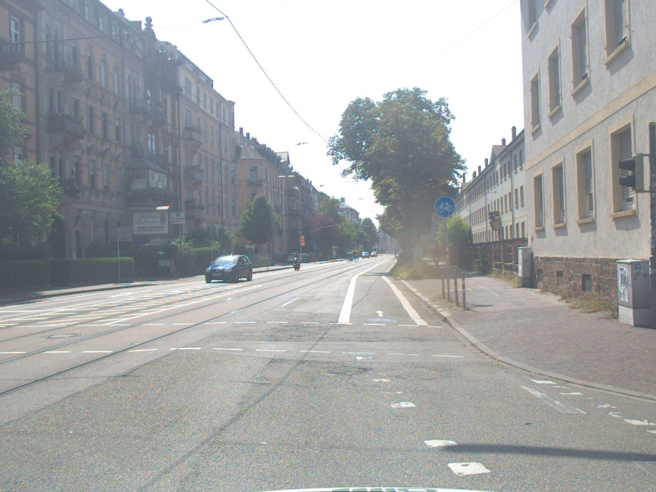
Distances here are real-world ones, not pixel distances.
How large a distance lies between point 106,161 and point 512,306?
40397 millimetres

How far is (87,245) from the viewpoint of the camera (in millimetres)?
46211

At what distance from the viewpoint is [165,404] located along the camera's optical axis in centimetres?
694

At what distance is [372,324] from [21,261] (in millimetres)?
25301

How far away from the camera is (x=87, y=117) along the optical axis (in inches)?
1850

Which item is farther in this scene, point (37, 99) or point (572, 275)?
point (37, 99)

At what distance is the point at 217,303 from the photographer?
21.2 metres

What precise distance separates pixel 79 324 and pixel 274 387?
32.0 ft

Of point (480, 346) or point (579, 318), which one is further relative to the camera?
point (579, 318)

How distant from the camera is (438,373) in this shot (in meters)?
8.64

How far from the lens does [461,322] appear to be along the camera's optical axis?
14448mm

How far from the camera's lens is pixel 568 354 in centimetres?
978

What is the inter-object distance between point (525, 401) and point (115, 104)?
4964 cm

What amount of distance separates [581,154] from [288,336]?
8673mm

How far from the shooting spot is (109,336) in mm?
13242

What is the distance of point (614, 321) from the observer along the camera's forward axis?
12.1 meters

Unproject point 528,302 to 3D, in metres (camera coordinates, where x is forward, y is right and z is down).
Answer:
(16.45, 5.02, 1.36)

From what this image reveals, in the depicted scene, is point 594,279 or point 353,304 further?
point 353,304

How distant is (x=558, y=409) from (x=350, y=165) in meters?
47.2

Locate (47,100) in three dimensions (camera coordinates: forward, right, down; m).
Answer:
(41.45, -17.31, -8.55)

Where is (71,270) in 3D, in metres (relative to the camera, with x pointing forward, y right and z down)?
(33.23, -12.69, 1.17)

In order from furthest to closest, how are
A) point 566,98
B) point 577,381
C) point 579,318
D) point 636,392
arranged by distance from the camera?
point 566,98, point 579,318, point 577,381, point 636,392

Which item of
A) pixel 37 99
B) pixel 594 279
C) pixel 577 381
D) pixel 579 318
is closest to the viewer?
pixel 577 381
